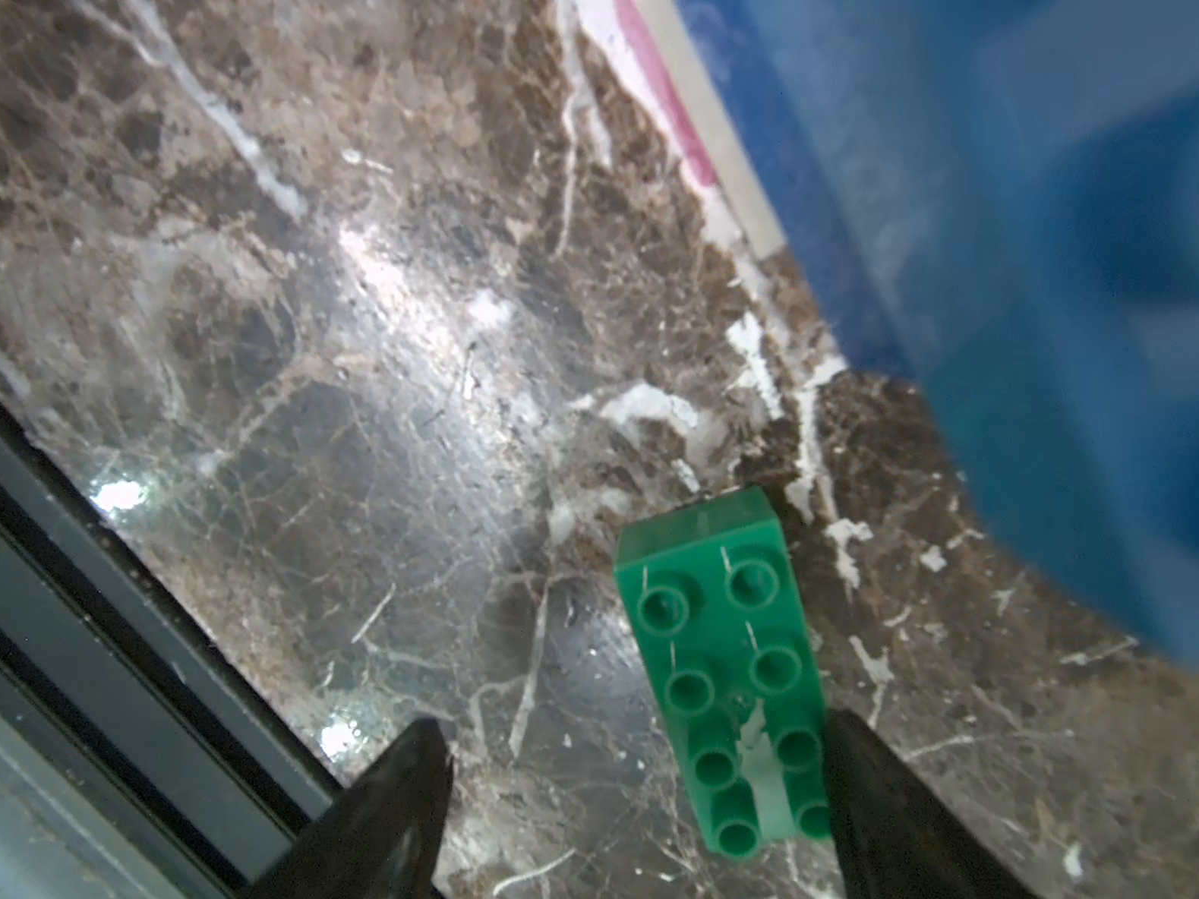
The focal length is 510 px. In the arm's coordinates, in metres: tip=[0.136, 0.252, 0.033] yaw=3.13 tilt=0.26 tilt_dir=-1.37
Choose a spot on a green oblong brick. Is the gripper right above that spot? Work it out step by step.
Green oblong brick: at (727, 686)
Going straight down, the gripper lands at: (642, 664)
Error right in the picture ≈ 0.017 m
Error up in the picture ≈ 0.010 m (measured parallel to the ground, though from here the point appears below the landing spot)
Picture right, in the arm's axes = (cos(yaw), sin(yaw)) = (cos(3.13), sin(3.13)) = (-1.000, 0.012)
Picture up, in the arm's axes = (-sin(yaw), cos(yaw)) = (-0.012, -1.000)
Move = error right × picture right + error up × picture up = 0.017 × (-1.000, 0.012) + 0.010 × (-0.012, -1.000) = (-0.017, -0.010) m
Target = tip + move = (0.136, 0.252) + (-0.017, -0.010) = (0.119, 0.242) m
Distance to move = √((-0.017)² + (-0.010)²) = 0.01972 m
Lined up (within 0.02 m)? 0.01972 < 0.02, so yes
